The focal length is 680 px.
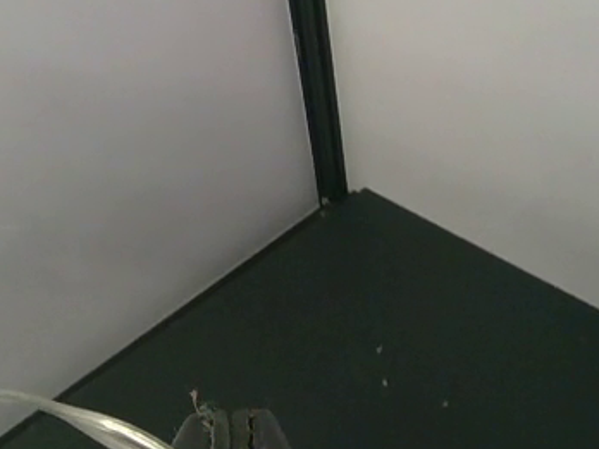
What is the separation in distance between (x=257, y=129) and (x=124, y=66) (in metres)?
0.21

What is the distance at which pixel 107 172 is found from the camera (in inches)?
26.72

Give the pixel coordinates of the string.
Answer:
(126, 439)

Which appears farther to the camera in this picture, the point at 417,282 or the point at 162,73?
the point at 417,282

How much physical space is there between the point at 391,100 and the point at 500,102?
14.0 centimetres

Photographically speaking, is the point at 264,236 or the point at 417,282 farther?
the point at 264,236

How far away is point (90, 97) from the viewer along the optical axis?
628 mm

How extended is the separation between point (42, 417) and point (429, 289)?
0.43m

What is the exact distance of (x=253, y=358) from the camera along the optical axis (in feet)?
2.33

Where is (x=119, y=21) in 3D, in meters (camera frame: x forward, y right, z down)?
(0.617, -0.169, -0.192)

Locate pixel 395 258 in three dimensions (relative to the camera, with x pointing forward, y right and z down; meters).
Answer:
(0.792, 0.107, 0.039)

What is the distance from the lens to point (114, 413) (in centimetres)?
67.8

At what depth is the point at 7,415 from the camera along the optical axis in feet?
2.33

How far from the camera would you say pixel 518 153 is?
668mm

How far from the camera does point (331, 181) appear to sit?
0.91 meters

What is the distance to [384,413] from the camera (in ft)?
2.12

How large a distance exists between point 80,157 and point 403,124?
354 millimetres

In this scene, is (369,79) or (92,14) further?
(369,79)
